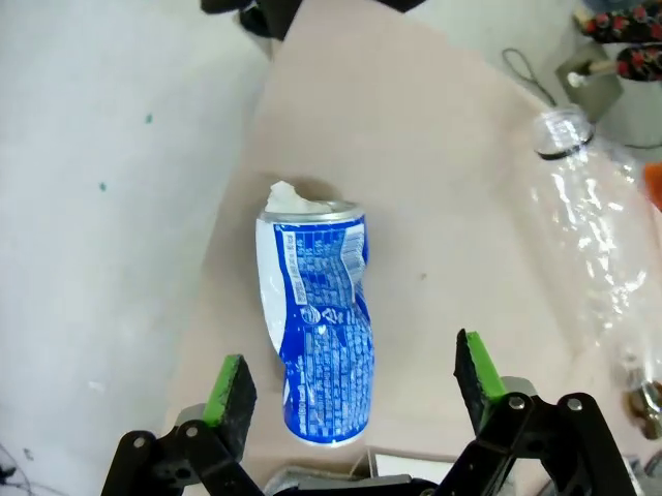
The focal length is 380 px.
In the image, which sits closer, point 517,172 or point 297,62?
point 297,62

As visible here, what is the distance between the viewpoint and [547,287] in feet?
0.860

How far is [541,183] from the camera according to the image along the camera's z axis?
215mm

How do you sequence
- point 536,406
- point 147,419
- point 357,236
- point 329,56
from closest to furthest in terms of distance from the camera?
point 536,406, point 357,236, point 329,56, point 147,419

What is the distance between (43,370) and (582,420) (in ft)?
5.148

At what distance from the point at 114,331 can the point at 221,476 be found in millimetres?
1257

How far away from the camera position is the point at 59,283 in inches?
40.21

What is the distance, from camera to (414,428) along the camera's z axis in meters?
0.268

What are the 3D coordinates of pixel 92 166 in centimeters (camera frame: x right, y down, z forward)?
(-73.4, -26.7, 97.0)

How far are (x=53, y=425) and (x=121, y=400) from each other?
0.411 metres

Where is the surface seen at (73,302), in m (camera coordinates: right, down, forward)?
(-0.864, 0.163, 1.045)

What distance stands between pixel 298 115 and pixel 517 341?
23.2cm

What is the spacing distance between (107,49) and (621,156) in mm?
1270

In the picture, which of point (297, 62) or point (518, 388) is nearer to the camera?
point (518, 388)

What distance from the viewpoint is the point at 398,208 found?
223 millimetres

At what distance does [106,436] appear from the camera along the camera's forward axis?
1.176m

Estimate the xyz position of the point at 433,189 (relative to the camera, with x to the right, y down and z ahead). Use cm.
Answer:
(6.4, -4.0, 22.5)

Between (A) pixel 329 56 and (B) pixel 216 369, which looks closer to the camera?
(A) pixel 329 56

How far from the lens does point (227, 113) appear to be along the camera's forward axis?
1020 millimetres

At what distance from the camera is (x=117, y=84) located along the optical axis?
930mm

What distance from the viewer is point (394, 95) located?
207mm

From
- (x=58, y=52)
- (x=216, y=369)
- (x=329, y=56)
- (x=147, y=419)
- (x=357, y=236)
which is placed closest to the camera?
(x=357, y=236)

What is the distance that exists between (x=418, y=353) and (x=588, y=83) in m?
1.570
